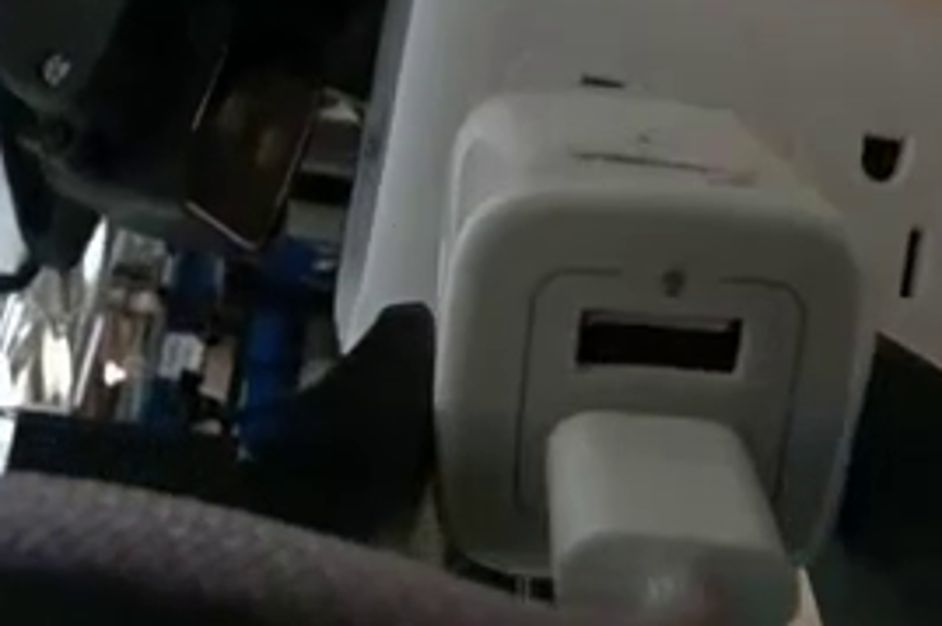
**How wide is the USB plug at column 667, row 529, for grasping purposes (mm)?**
14 mm

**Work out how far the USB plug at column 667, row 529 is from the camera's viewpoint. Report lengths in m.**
0.07 m

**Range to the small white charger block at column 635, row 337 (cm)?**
8 cm

